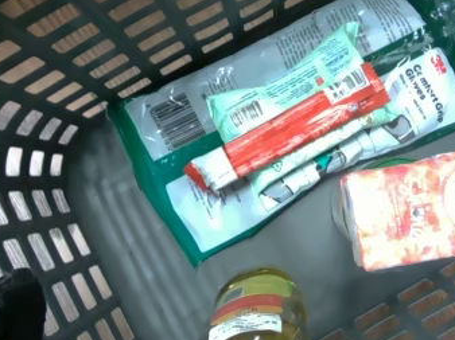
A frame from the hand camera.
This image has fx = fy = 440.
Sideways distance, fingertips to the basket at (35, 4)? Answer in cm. left by 11.0
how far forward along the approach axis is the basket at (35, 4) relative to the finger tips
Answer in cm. 14.0
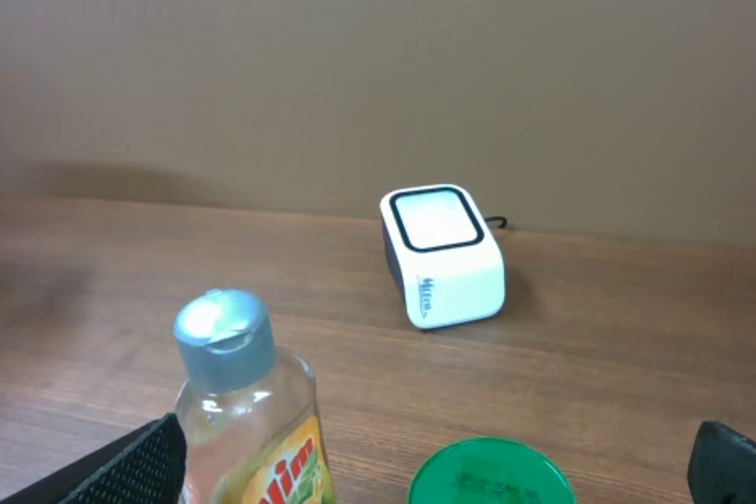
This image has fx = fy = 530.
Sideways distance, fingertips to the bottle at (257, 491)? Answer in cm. left by 6.6
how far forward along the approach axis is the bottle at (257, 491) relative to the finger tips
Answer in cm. 6.6
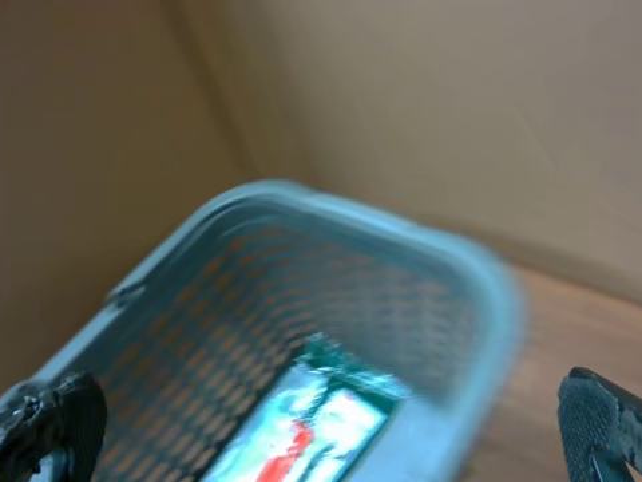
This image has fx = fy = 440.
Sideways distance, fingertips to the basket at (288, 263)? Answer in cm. left by 4.6
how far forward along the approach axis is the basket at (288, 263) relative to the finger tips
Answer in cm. 33.2
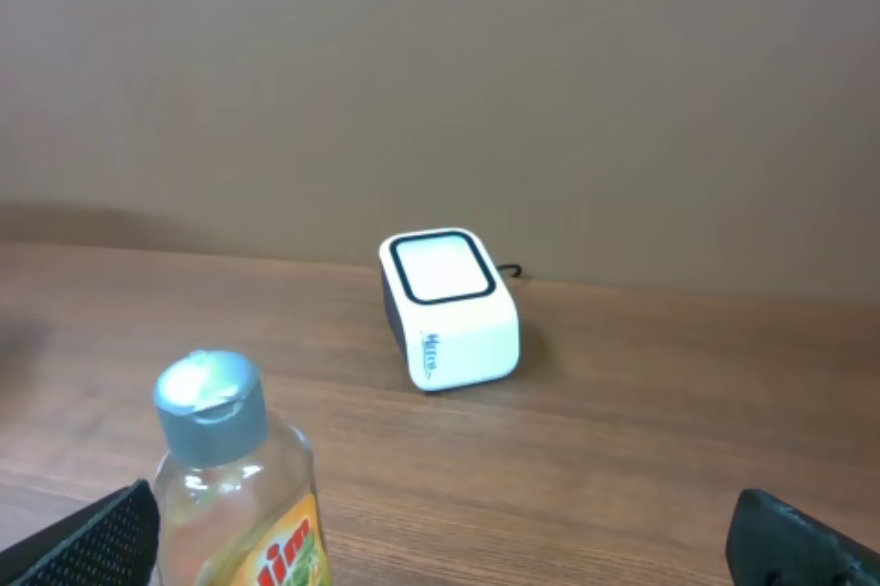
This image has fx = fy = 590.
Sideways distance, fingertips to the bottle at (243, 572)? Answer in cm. left by 6.5
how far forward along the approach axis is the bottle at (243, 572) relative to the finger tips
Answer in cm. 6.6
